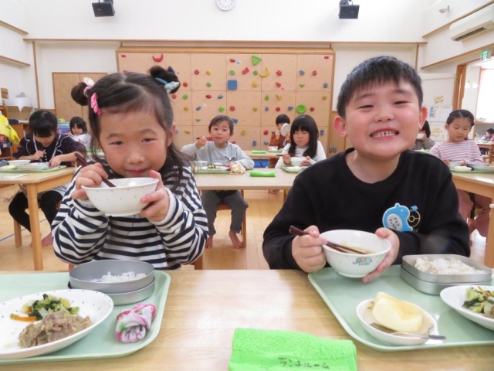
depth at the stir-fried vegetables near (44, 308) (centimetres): 62.7
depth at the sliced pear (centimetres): 58.4
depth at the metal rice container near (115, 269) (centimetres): 74.6
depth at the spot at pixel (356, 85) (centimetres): 89.6
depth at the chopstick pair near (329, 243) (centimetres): 76.9
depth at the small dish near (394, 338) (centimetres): 55.2
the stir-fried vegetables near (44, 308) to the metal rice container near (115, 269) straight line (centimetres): 13.9
